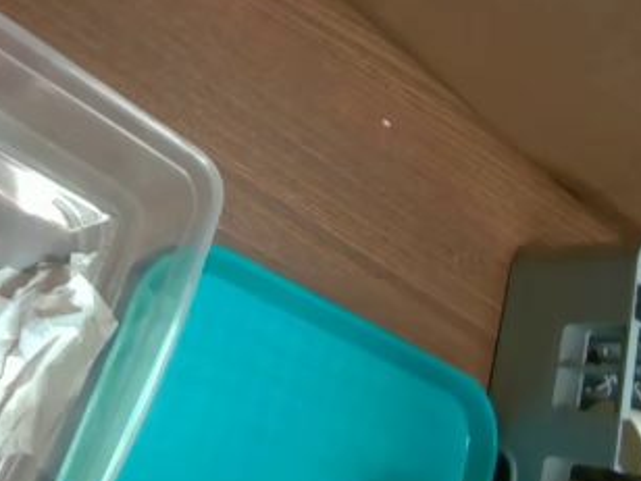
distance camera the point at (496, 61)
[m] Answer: Roughly 0.506 m
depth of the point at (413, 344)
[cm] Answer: Roughly 49.0 cm
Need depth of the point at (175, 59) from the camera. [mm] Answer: Roughly 406 mm
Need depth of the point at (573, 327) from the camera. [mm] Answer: Roughly 503 mm
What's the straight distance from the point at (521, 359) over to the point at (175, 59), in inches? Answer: Roughly 13.1 in
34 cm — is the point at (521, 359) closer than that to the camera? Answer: No
